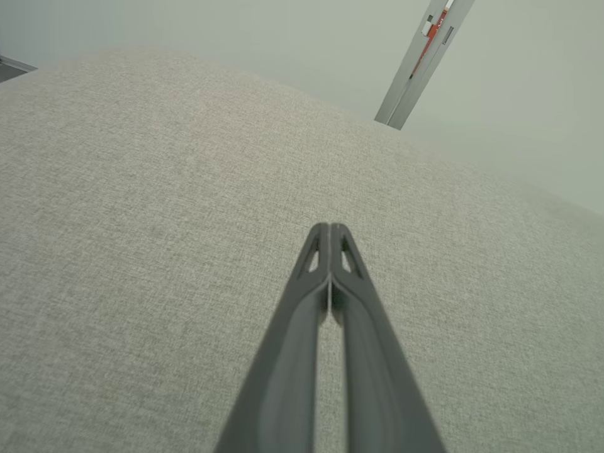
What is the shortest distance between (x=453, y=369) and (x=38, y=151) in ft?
0.998

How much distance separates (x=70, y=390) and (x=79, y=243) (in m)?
0.076

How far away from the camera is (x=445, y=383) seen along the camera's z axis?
0.177m

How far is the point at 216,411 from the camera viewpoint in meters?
0.143

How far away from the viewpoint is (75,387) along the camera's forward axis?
0.135 m

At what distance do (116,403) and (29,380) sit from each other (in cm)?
3.7

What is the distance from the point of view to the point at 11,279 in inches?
5.99

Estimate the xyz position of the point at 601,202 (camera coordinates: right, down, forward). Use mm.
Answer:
(816, -63, 765)

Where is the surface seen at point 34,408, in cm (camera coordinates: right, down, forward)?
(-10.9, 7.4, 12.7)

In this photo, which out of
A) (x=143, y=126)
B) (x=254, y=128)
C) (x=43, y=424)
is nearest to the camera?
(x=43, y=424)

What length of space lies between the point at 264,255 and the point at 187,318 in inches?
2.28

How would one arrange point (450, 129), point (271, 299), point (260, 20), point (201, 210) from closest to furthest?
point (271, 299) < point (201, 210) < point (260, 20) < point (450, 129)

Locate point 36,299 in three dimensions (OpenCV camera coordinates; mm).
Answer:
(-126, 35, 150)

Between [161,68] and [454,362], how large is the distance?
40.2 cm

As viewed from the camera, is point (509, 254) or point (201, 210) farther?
point (509, 254)

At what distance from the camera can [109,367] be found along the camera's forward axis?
14.2cm

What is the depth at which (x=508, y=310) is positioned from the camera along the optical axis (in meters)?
0.226

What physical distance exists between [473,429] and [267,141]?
10.35 inches

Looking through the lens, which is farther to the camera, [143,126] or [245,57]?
[245,57]

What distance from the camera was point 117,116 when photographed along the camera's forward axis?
0.257 metres

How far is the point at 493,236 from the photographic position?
287 millimetres

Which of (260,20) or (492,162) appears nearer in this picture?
(260,20)

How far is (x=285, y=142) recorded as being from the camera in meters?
0.296
